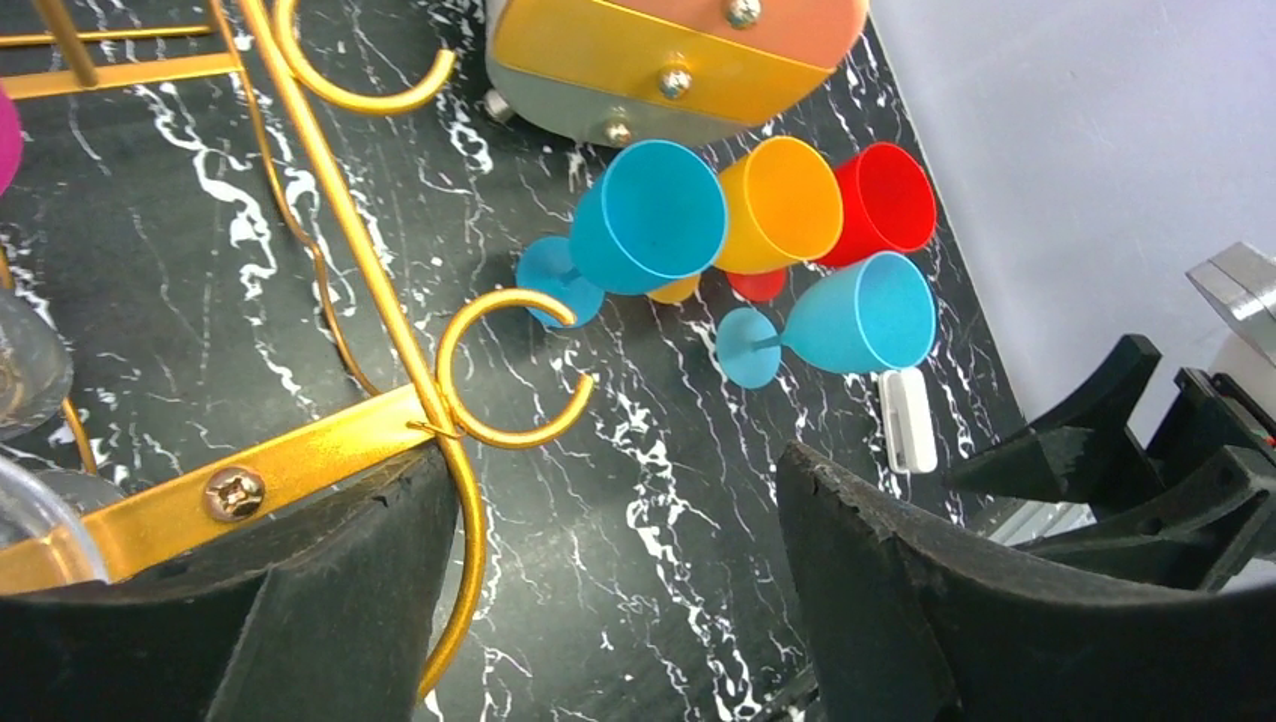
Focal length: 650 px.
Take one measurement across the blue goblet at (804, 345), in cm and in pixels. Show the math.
Actual size ≈ 18.4 cm
Edges: (727, 376), (932, 295)
Size in the image = √((932 − 727)² + (376 − 295)²) = 220 px
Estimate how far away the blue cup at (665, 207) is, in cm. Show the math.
Actual size ≈ 9.7 cm
Edges: (600, 286), (703, 162)
Size in the image = √((703 − 600)² + (286 − 162)²) = 161 px
Distance = focal length × actual size / size in the image = 650 × 9.7 / 161 = 39.2 cm
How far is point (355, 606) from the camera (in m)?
0.091
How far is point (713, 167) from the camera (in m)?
0.610
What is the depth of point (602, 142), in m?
0.521
